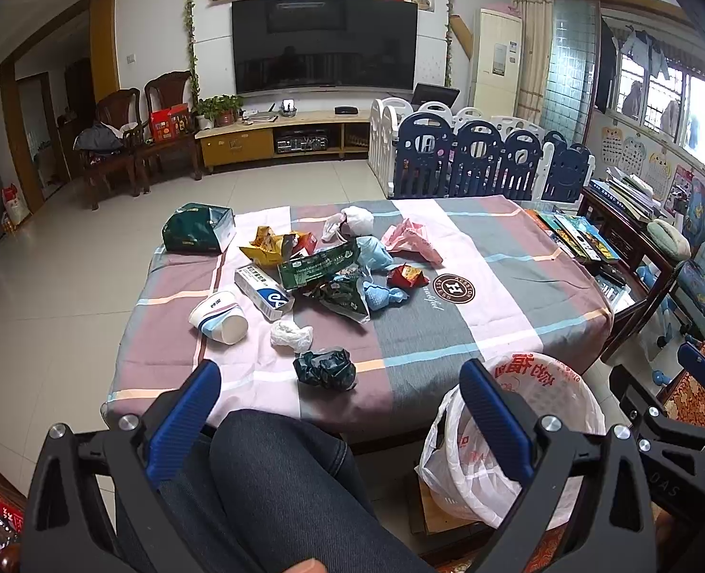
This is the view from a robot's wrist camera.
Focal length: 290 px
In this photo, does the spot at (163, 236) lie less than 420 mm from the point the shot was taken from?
no
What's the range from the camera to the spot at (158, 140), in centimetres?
approximately 180.9 cm
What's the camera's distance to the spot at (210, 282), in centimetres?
approximately 51.3 cm
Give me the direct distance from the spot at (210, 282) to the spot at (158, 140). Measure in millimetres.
approximately 2213 mm
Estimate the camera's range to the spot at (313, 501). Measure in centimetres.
approximately 20.7 cm
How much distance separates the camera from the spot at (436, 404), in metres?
approximately 0.389 m
